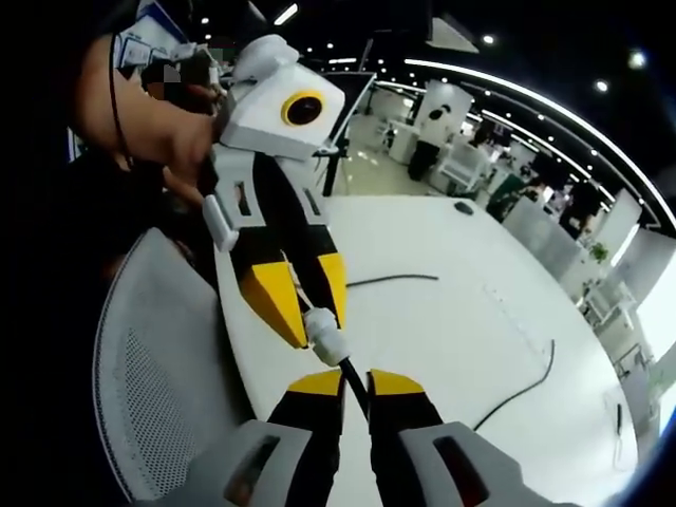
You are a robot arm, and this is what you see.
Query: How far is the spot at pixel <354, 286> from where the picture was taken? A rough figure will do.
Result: 0.42m
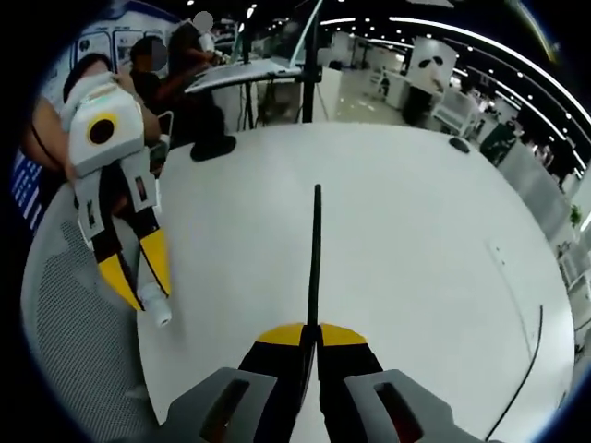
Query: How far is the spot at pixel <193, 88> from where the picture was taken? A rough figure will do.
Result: 0.30m
